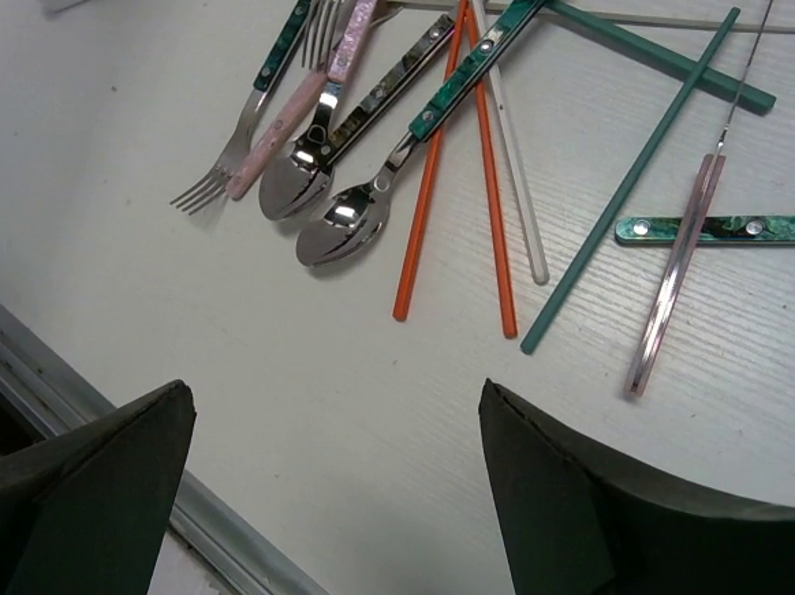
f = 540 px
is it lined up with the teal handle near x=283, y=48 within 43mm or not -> No.
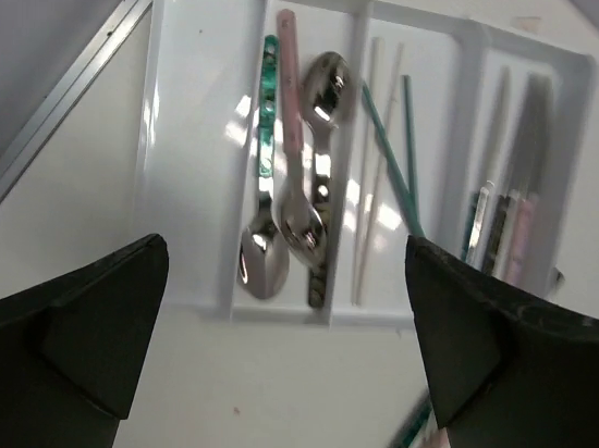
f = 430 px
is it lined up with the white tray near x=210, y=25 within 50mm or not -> No.
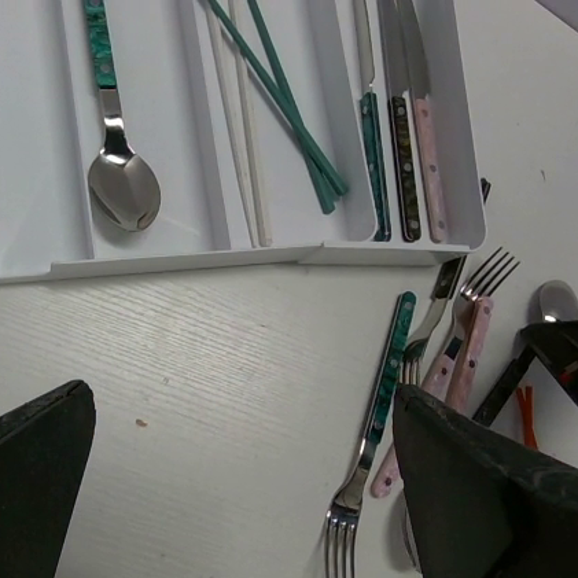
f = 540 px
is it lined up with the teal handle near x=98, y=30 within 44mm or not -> No.
